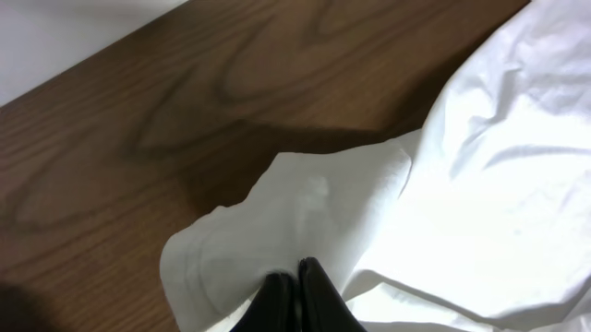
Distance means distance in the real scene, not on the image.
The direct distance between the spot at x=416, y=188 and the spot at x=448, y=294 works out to 9cm.
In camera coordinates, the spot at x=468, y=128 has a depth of 26cm.
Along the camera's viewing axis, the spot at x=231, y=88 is 28cm out.
